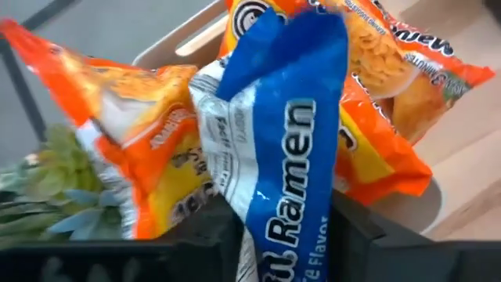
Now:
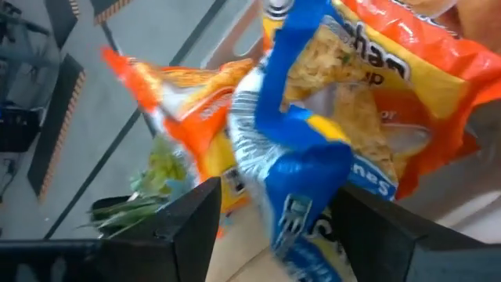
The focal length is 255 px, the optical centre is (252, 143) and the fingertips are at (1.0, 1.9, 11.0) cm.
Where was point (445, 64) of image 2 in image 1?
[384, 153]
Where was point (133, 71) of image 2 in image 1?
[57, 66]
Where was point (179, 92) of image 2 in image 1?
[124, 109]
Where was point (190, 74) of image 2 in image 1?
[129, 76]
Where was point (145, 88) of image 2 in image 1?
[75, 93]
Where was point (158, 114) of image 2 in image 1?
[91, 130]
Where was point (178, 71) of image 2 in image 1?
[114, 70]
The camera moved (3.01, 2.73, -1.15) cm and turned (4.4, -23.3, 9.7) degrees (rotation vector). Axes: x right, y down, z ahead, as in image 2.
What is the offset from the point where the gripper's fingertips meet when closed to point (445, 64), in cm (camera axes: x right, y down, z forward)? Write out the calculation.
In image 1: (384, 153)
Lens distortion: small
With the camera's turn undone = (384, 153) rotated by (-4.4, 23.3, -9.7) degrees = (565, 138)
Disparity in x = 565 - 445 = 120 px
Pixels from centre = 565 - 252 = 313 px
Depth = (focal length × move right - pixels from centre × move ahead) / disparity = (255 × 3.01 - 313 × (-1.15)) / 120 = (767.55 - (-359.95)) / 120 = 1127.5 / 120 = 9.4 cm
Right of the camera ≈ 7.3 cm
Down from the camera ≈ -3.0 cm
From the fingertips = (right, down, depth) - fingertips = (7.3, -3.0, 9.4) - (1.0, 1.9, 11.0) = (6.3, -4.9, -1.6) cm
Between the fingers? no
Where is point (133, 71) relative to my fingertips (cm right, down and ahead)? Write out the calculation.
In image 1: (57, 66)
Lens distortion: small
With the camera's turn undone = (57, 66) rotated by (-4.4, 23.3, -9.7) degrees = (183, 119)
Disparity in x = 183 - 133 = 50 px
Pixels from centre = 183 - 252 = -69 px
Depth = (focal length × move right - pixels from centre × move ahead) / disparity = (255 × 3.01 - (-69) × (-1.15)) / 50 = (767.55 - 79.35) / 50 = 688.2 / 50 = 13.8 cm
Right of the camera = (x - centre x) × depth / focal length = (133 - 252) × 13.8 / 255 = -6.4 cm
Down from the camera = (y - centre y) × depth / focal length = (71 - 143) × 13.8 / 255 = -3.9 cm
From the fingertips = (right, down, depth) - fingertips = (-6.4, -3.9, 13.8) - (1.0, 1.9, 11.0) = (-7.4, -5.8, 2.8) cm
Between the fingers? no
